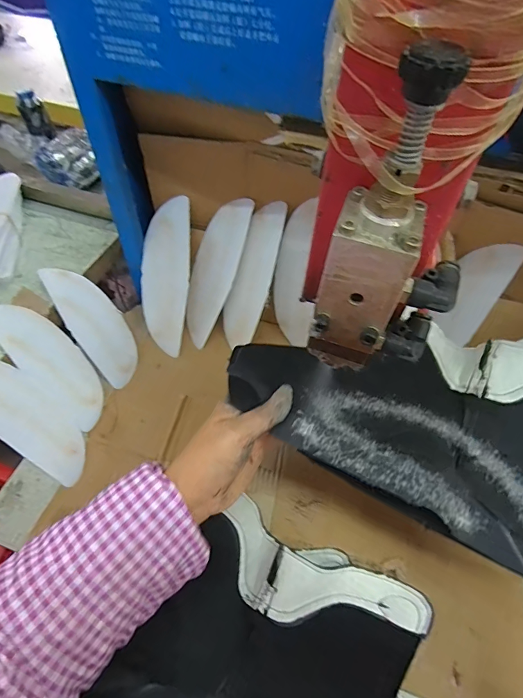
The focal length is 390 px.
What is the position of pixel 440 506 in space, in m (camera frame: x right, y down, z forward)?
(0.136, 0.120, 0.296)

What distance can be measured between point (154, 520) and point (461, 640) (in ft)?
1.10

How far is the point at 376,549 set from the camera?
422mm

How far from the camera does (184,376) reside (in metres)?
0.56

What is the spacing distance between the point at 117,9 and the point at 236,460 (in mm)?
387

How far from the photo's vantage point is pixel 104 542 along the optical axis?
0.27 metres

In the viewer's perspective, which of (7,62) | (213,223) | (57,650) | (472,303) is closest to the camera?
(57,650)

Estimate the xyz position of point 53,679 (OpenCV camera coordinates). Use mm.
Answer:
(-136, 216, 255)

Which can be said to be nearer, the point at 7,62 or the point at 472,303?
the point at 472,303

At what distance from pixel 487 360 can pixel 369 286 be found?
0.789ft

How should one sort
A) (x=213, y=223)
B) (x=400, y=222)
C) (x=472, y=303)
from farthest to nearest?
(x=213, y=223)
(x=472, y=303)
(x=400, y=222)

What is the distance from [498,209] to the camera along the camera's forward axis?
1.401 feet

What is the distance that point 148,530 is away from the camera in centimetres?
27.9

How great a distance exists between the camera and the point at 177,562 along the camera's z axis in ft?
0.96

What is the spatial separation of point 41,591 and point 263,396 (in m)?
0.20

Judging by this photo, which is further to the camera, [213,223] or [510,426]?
[213,223]

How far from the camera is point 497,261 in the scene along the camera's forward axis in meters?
0.45

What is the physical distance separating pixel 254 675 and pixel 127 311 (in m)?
0.48

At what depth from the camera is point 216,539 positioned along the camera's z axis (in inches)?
15.24

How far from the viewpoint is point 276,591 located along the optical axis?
34.2cm

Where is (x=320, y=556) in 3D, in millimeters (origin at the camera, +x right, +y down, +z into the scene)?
(55, 195, 366)

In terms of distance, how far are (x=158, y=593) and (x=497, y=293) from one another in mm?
458
